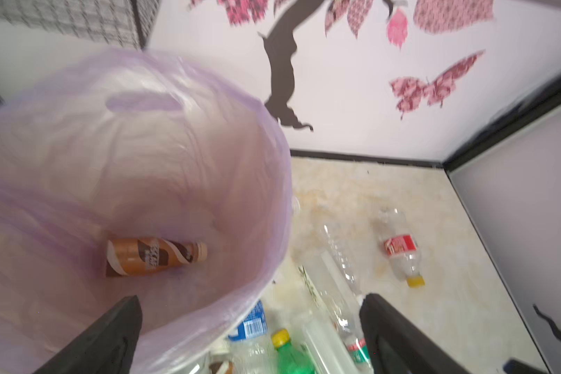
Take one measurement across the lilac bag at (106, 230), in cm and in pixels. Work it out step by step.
Physical span ~ 24.9 cm
Endpoints: (28, 90), (182, 365)
Apparent span = sqrt((182 - 28)**2 + (365 - 90)**2) = 315 px
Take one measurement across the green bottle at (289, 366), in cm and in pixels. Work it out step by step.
Physical span ~ 5.2 cm
Endpoints: (278, 371), (309, 359)
Apparent span = sqrt((309 - 278)**2 + (371 - 359)**2) = 33 px
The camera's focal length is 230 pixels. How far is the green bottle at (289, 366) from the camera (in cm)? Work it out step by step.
Distance from the camera = focal length * physical span / apparent span = 230 * 5.2 / 33 = 36.2 cm
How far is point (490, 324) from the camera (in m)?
0.50
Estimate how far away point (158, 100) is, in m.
0.28
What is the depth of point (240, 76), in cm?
48.6
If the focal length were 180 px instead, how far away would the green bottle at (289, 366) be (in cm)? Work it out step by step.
Distance from the camera = focal length * physical span / apparent span = 180 * 5.2 / 33 = 28.4 cm
